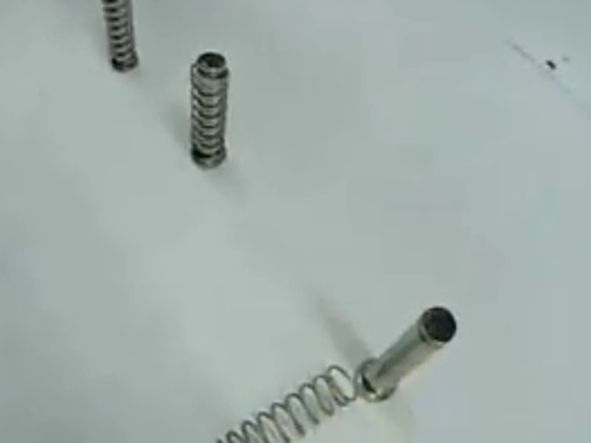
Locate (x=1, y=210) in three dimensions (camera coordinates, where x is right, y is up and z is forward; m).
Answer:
(-0.135, 0.007, 0.191)

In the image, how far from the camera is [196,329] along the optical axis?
0.176 m

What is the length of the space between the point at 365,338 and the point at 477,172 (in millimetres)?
125

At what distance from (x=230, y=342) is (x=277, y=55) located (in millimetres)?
186

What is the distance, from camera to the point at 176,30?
28.9cm

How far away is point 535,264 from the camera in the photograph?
22.5 centimetres

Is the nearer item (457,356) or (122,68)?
(457,356)

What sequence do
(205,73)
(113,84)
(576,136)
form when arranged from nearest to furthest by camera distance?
(205,73), (113,84), (576,136)

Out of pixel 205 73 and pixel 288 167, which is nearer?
pixel 205 73

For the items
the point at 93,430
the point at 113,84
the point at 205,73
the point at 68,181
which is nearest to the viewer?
the point at 93,430

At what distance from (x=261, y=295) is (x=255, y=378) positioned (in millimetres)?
35

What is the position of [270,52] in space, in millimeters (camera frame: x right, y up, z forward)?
(-12, 105, 285)

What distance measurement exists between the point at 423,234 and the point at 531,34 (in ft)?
0.955

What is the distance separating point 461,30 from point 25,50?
32.6cm

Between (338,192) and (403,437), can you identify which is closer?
(403,437)

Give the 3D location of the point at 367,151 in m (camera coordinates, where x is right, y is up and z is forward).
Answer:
(0.038, 0.036, 0.247)

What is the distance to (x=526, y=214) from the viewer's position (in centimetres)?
24.3

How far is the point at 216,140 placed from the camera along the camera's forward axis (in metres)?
0.212

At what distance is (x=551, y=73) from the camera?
1.137ft

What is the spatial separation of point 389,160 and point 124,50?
0.159 meters

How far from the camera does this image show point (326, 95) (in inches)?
10.57

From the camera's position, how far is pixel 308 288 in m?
0.195

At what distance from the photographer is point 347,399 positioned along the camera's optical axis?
17.0 cm
